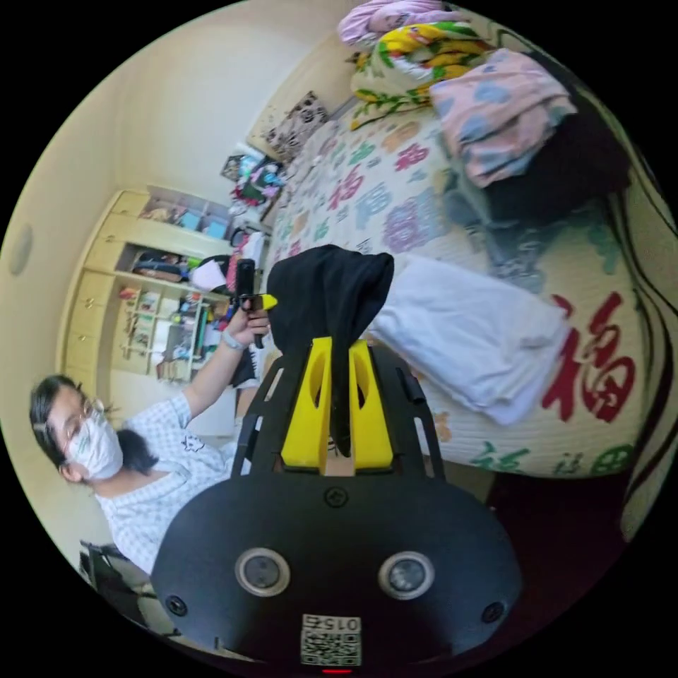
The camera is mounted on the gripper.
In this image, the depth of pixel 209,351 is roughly 207.2 cm.
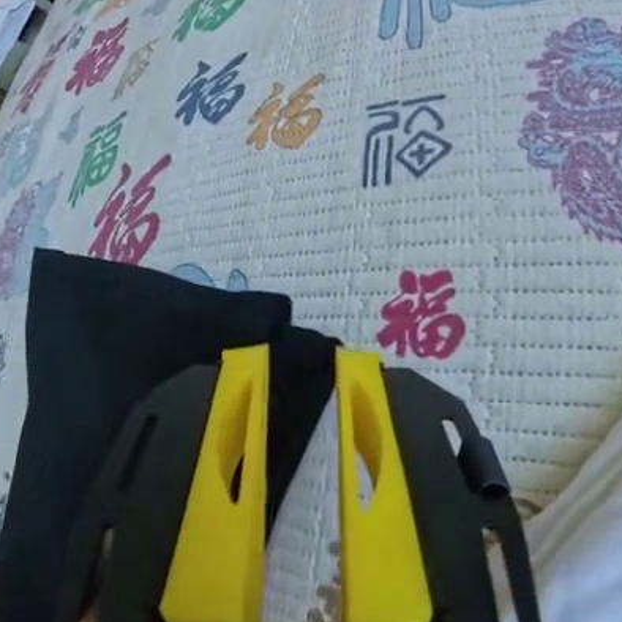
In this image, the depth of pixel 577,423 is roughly 15.2 cm.
